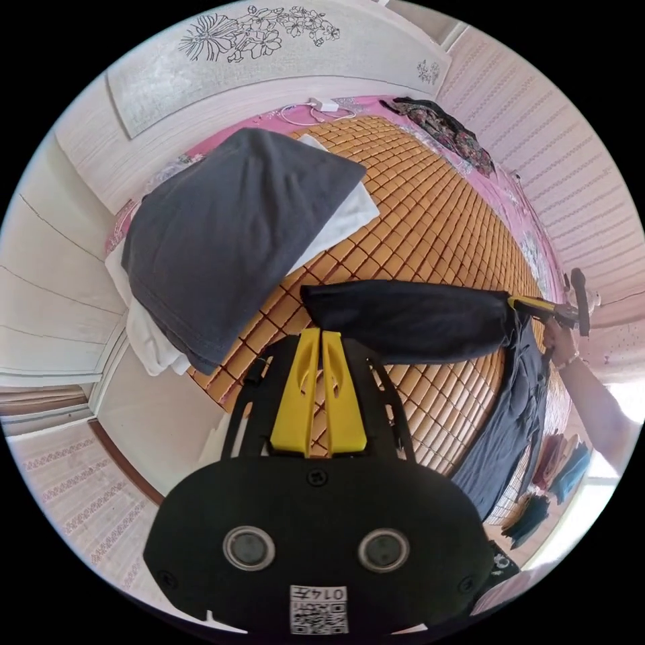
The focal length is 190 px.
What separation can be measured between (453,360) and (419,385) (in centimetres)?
7.7

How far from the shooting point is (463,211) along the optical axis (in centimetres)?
36.6

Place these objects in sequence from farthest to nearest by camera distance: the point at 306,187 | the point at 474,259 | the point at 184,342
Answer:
the point at 474,259
the point at 306,187
the point at 184,342

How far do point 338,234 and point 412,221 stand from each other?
0.175 m

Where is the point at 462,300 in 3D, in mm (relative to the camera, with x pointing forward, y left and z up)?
(291, -250, 51)

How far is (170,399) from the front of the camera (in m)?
0.196

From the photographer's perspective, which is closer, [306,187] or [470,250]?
[306,187]

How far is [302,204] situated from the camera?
20.5 cm

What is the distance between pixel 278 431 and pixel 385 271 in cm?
26.9

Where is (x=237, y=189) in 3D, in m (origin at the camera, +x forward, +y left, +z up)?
(0.191, 0.116, 0.182)

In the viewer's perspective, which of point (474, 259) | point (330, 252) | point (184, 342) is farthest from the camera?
point (474, 259)

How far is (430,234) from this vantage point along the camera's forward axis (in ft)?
1.032

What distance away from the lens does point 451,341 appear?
0.275 m

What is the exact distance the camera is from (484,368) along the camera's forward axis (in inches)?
11.62

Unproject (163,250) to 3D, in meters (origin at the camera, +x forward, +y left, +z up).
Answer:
(0.165, 0.195, 0.094)

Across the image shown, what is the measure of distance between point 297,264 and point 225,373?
0.168m

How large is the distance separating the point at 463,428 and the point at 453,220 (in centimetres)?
45.0

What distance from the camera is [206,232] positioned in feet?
0.593

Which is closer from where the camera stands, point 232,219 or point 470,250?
point 232,219

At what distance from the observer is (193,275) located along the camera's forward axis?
0.577 ft

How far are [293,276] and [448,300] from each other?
0.842ft

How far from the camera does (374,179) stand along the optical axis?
30.8 centimetres
